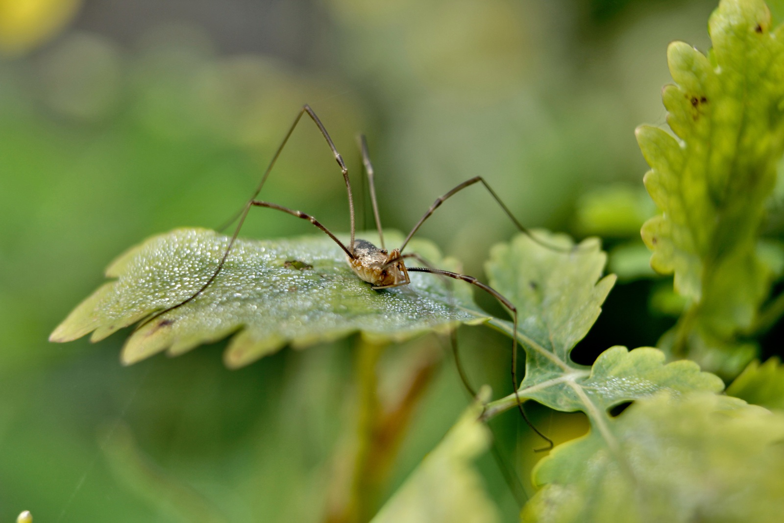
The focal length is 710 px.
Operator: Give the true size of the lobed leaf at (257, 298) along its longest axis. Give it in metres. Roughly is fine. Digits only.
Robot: 0.03
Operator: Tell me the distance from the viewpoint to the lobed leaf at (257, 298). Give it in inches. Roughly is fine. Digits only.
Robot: 2
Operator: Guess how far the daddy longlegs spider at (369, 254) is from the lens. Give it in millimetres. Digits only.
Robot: 76
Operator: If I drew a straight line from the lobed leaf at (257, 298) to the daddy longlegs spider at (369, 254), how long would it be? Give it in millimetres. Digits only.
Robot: 24
